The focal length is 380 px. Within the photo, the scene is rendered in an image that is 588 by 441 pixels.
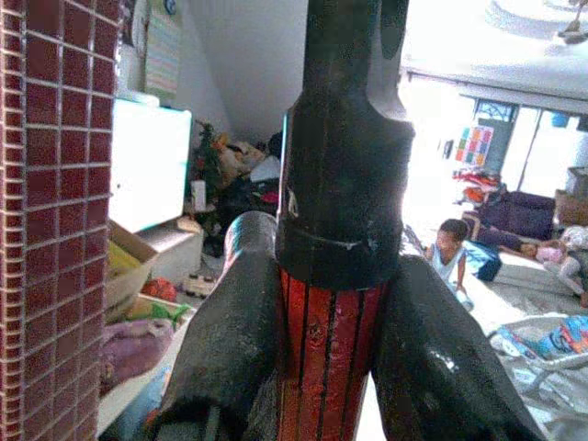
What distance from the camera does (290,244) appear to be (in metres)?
0.067

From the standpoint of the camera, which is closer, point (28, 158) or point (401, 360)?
point (401, 360)

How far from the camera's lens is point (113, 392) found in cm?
79.9

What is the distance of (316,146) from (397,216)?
19 mm

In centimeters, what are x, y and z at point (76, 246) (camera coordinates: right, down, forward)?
(-29.6, 4.0, 50.4)

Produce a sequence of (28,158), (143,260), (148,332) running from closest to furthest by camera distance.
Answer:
1. (28,158)
2. (148,332)
3. (143,260)

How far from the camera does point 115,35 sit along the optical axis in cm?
48.5

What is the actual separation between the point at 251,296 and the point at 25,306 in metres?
0.496

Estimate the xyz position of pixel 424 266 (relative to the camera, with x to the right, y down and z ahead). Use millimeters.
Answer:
(25, 10, 74)

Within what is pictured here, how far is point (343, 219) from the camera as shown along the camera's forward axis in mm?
61

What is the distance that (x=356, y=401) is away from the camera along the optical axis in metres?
0.081

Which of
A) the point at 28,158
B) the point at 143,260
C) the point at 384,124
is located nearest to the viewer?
the point at 384,124

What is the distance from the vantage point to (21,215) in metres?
0.417

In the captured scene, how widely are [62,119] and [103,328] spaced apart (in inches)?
13.25

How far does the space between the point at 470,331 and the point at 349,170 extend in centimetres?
3.2

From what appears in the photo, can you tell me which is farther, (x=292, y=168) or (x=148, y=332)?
(x=148, y=332)

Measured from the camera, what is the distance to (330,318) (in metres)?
0.068

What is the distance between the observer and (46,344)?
486mm

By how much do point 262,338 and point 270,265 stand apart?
1.8 centimetres

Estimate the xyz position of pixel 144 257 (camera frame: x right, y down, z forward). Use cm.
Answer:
(-44.2, 11.8, 109.5)

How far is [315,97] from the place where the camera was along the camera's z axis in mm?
60

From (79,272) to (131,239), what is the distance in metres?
0.612
